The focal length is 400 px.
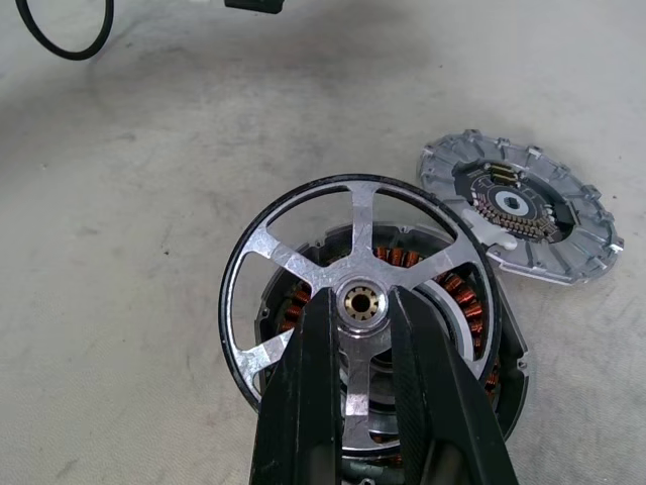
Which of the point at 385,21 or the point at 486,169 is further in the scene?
the point at 385,21

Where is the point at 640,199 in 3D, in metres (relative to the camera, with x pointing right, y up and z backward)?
(0.158, 0.020, -0.193)

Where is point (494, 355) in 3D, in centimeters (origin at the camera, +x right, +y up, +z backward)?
(4.8, -3.1, -10.7)

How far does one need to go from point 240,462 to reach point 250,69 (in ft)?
0.714

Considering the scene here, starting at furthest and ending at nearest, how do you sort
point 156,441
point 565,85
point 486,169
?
1. point 565,85
2. point 486,169
3. point 156,441

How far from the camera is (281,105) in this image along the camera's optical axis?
23.2 cm

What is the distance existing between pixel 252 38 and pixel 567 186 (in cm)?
21.3

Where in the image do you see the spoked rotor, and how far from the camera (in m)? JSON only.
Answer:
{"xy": [354, 293], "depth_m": 0.104}

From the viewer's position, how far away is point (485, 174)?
0.188 m

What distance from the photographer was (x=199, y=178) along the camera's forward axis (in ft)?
0.672

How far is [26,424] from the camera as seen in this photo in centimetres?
14.7

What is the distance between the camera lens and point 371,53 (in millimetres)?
257

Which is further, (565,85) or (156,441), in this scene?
(565,85)

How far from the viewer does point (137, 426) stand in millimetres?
146

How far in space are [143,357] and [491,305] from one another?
0.131 meters

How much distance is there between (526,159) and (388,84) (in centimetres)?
9.3

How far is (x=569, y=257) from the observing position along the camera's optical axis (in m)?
0.153

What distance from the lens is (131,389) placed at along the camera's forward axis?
15.3 centimetres
